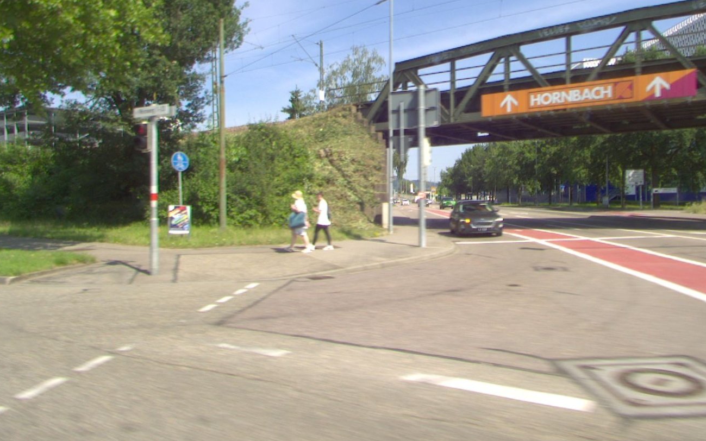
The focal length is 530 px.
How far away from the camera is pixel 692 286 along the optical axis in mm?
8561

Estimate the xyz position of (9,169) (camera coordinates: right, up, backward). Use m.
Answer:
(-24.15, 3.49, -39.12)

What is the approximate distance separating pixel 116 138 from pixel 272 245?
1337cm

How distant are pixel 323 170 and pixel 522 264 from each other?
1483 centimetres

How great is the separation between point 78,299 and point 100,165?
71.3ft

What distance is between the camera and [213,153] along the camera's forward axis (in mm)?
27652

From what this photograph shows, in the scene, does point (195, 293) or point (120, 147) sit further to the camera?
point (120, 147)

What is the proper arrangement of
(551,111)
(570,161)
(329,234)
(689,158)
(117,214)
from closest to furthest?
(329,234) < (551,111) < (117,214) < (689,158) < (570,161)

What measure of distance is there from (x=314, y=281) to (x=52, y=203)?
28710 millimetres

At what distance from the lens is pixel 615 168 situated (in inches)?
2495

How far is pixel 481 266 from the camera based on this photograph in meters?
11.7

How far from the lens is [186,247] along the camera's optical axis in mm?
16020

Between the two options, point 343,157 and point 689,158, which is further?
point 689,158

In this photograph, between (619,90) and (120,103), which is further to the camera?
(120,103)

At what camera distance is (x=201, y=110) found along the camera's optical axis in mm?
28293

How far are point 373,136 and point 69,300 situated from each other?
21.6 m

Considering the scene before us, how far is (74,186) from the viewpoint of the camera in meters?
31.9

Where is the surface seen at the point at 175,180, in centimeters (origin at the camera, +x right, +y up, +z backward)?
(-883, 195, -2726)

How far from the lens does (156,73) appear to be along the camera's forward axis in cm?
2261

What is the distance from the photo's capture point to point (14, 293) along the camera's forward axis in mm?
9344

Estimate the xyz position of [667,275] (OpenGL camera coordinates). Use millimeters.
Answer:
(5938, -992, -9795)

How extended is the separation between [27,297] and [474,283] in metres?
7.48

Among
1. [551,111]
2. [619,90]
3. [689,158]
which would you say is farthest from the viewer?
[689,158]
